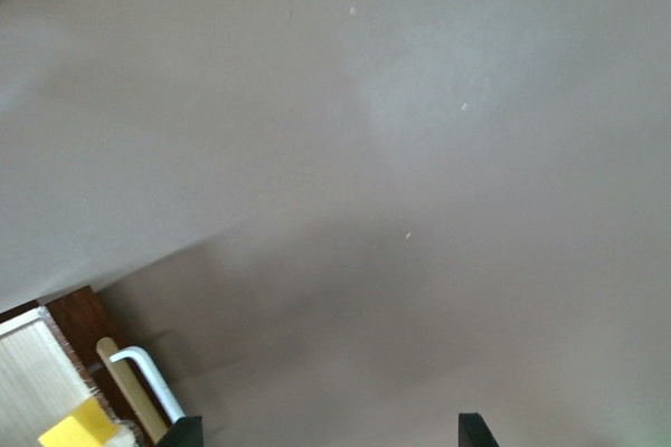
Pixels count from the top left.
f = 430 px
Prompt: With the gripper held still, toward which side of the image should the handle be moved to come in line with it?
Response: right

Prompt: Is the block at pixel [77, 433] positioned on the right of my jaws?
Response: No

